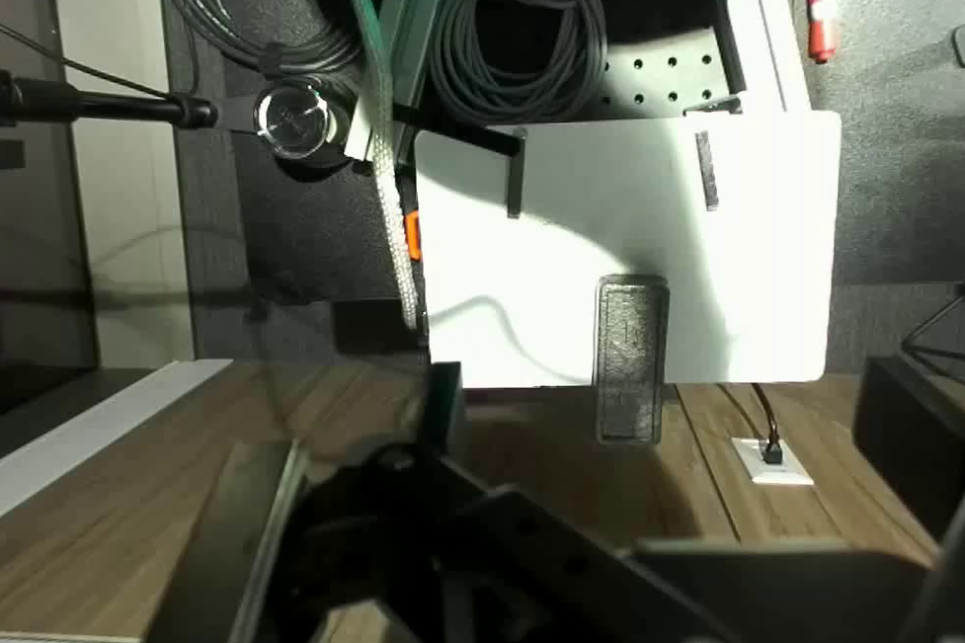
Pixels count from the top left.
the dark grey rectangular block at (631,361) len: 132 millimetres
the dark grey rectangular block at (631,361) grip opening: 53 millimetres
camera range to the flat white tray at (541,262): 547 millimetres
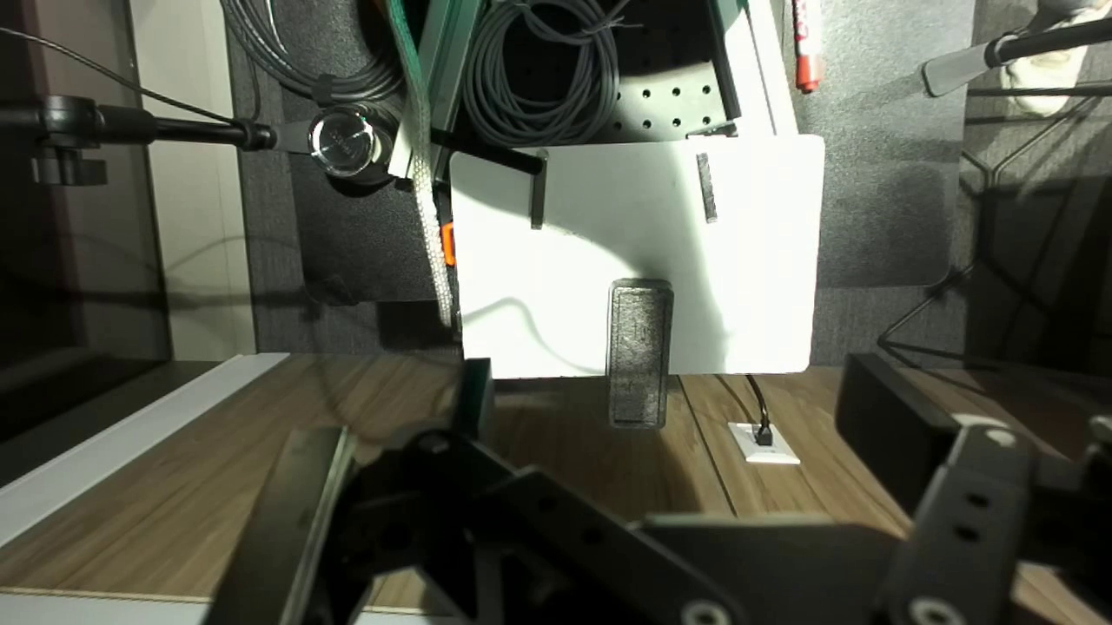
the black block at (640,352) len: 132 millimetres
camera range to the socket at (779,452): 1082 millimetres
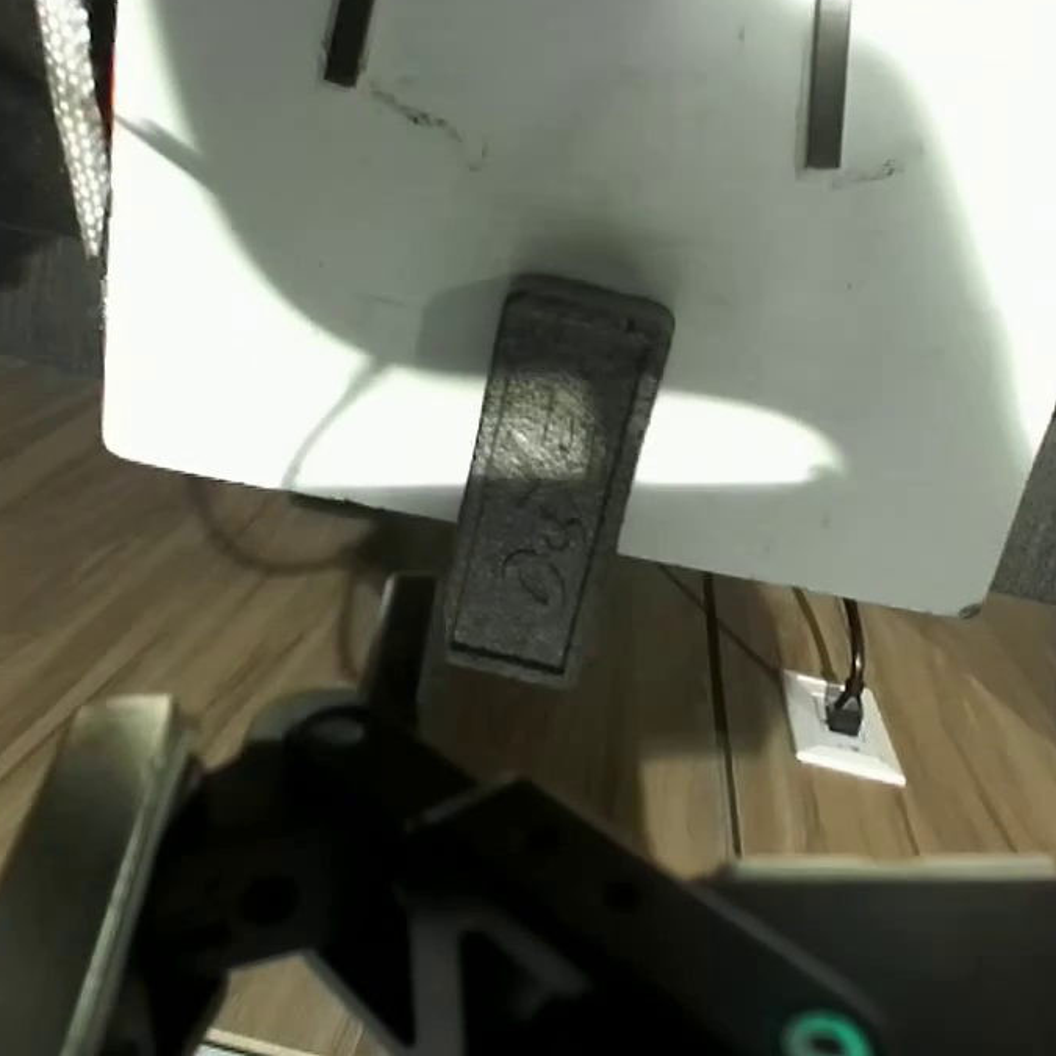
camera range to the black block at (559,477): 356 millimetres
